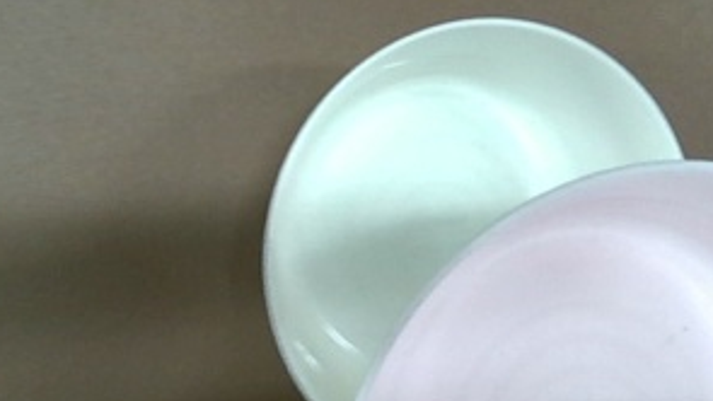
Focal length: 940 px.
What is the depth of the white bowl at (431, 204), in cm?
26.2
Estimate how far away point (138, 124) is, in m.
0.255
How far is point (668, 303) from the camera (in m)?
0.192
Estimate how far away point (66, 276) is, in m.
0.250
